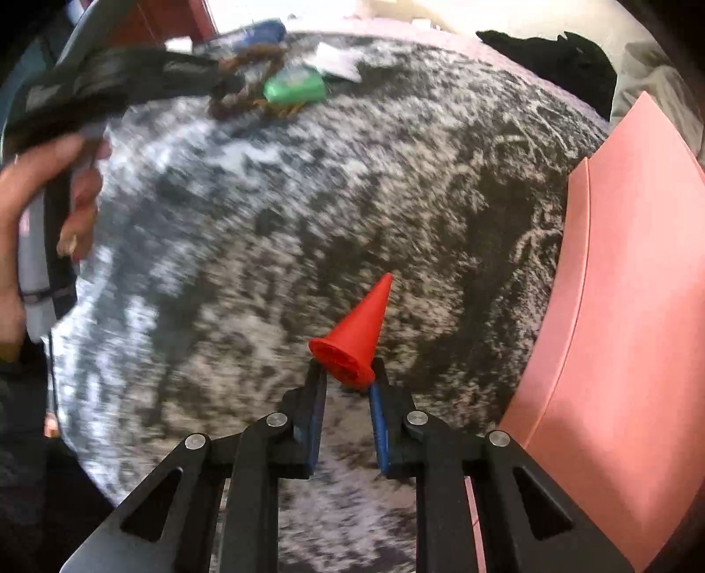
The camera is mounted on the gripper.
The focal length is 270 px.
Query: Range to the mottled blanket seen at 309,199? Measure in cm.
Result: 16.5 cm.
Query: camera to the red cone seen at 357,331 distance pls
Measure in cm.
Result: 10.9 cm.
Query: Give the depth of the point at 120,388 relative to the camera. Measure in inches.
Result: 5.4 in.
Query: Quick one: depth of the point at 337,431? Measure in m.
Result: 0.127 m.
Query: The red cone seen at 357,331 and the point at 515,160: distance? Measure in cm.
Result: 19.7 cm.
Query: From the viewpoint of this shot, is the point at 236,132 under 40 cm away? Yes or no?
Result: Yes.
